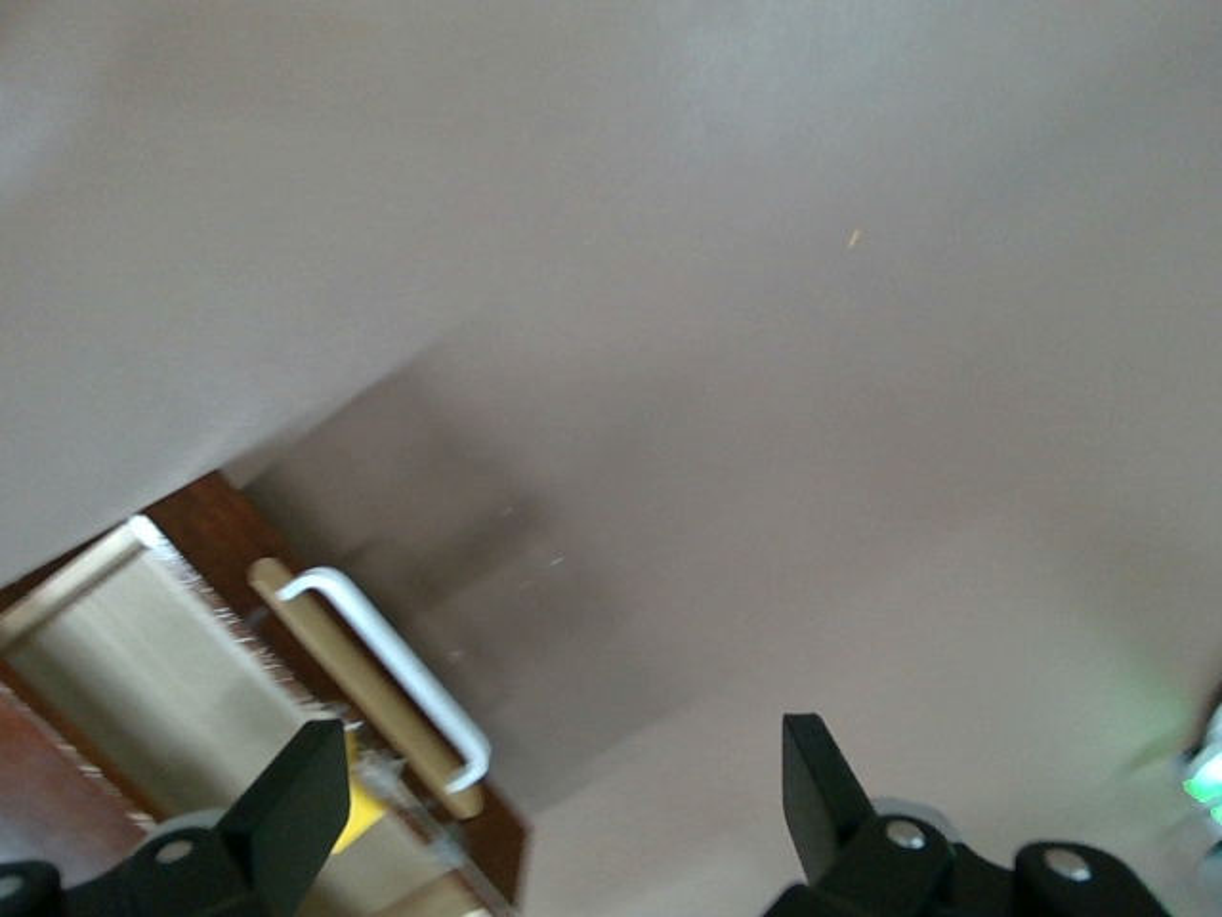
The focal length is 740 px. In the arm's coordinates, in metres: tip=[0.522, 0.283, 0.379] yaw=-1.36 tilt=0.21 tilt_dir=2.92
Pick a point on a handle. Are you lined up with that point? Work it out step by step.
Handle: at (405, 667)
Going straight down, the gripper lands at: (641, 383)
Error right in the picture ≈ -0.133 m
Error up in the picture ≈ -0.141 m
Picture right, in the arm's axes = (cos(yaw), sin(yaw)) = (cos(-1.36), sin(-1.36)) = (0.209, -0.978)
Picture up, in the arm's axes = (-sin(yaw), cos(yaw)) = (0.978, 0.209)
Move = error right × picture right + error up × picture up = -0.133 × (0.209, -0.978) + (-0.141) × (0.978, 0.209) = (-0.166, 0.101) m
Goal = tip + move = (0.522, 0.283) + (-0.166, 0.101) = (0.356, 0.384) m
Length of the move = √((-0.166)² + 0.101²) = 0.194 m
Lined up (within 0.02 m)? 0.194 ≥ 0.02, so no
